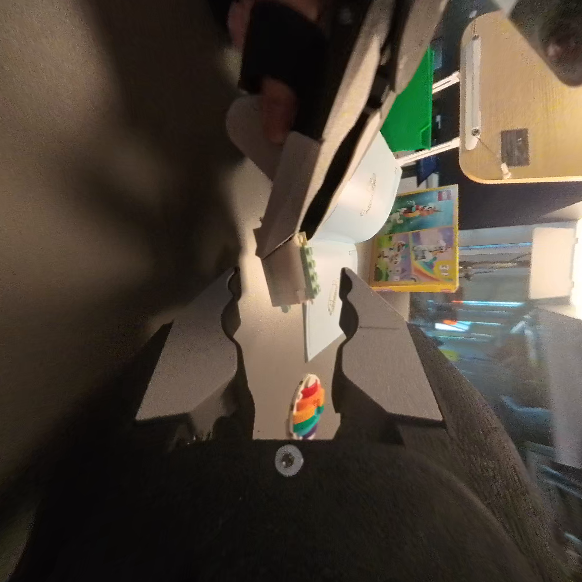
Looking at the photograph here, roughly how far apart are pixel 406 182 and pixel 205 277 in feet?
7.828

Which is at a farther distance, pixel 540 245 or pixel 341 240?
pixel 540 245

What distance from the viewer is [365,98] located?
111 millimetres

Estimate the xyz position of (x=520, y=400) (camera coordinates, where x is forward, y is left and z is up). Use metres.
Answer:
(4.450, -4.179, -1.992)

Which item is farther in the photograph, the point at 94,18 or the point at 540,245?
the point at 540,245

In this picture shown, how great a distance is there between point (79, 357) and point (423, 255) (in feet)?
1.557

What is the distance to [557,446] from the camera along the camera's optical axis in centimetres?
336.4

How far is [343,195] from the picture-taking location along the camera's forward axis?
0.722 feet

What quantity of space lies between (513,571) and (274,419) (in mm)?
180

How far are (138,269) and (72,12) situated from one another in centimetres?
9.1

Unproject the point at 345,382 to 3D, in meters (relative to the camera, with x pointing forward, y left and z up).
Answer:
(0.071, -0.016, -0.027)

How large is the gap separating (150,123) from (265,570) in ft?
0.494

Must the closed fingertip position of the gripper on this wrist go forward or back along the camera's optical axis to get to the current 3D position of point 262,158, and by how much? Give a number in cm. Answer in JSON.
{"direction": "back", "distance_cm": 3.2}

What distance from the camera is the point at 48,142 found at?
81mm

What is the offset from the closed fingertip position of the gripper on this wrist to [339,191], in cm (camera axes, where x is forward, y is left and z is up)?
(0.8, -3.3, 5.2)

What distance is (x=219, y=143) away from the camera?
0.473 ft

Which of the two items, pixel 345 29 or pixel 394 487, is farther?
pixel 345 29

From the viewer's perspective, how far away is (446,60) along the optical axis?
112.2cm

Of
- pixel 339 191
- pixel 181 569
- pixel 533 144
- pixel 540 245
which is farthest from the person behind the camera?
pixel 540 245

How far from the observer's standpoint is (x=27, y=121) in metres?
0.076

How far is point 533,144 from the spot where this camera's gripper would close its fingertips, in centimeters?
54.0

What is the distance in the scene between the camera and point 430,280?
420 mm

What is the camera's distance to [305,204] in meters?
0.119

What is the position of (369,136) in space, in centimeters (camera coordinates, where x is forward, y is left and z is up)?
(15.2, -4.9, 9.6)

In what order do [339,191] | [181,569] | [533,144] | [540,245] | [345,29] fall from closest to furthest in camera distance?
[181,569], [345,29], [339,191], [533,144], [540,245]

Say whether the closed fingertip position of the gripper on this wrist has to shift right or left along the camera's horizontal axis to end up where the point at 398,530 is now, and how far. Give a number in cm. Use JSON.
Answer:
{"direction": "right", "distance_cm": 1.9}

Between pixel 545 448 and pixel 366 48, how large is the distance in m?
6.145
